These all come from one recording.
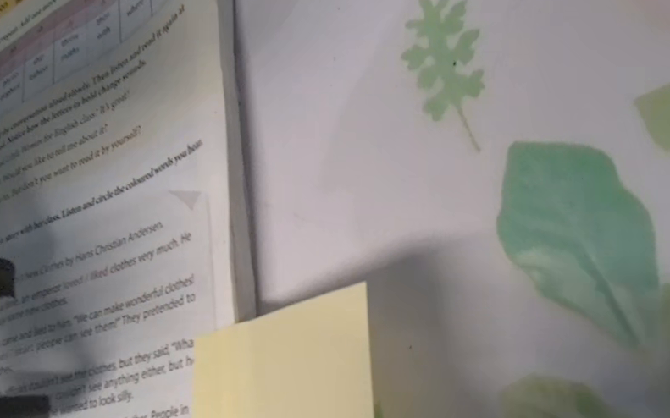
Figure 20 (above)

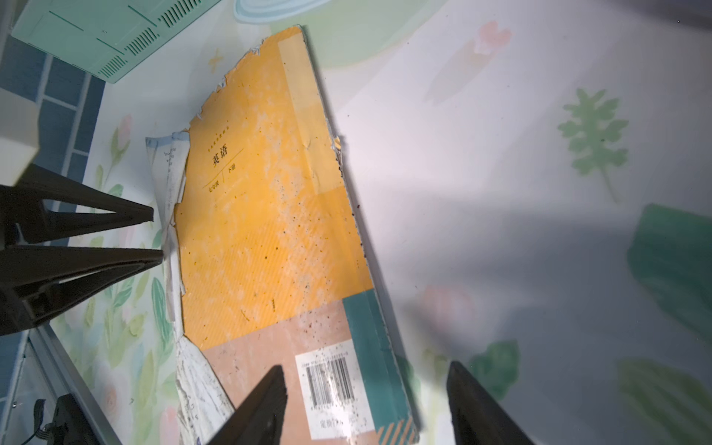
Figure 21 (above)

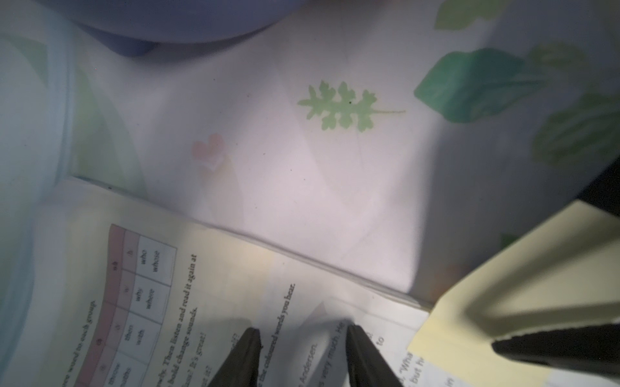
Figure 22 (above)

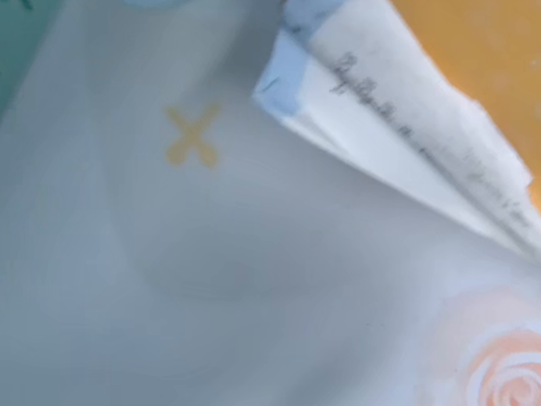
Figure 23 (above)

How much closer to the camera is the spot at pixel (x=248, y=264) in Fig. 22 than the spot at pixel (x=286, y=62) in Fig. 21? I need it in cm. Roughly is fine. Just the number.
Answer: 9
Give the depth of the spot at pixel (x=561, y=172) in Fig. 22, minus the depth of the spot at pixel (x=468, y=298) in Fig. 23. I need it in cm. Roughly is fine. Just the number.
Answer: -6
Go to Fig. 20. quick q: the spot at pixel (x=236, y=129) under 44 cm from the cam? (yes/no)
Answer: Yes.
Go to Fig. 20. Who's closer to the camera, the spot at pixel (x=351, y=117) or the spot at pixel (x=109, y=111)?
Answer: spot at pixel (x=351, y=117)
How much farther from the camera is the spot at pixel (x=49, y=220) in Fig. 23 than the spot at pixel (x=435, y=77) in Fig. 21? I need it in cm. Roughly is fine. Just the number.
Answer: 7
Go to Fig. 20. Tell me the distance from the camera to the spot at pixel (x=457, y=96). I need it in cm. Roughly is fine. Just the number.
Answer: 15
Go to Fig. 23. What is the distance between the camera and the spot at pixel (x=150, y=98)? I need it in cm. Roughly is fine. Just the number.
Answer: 19
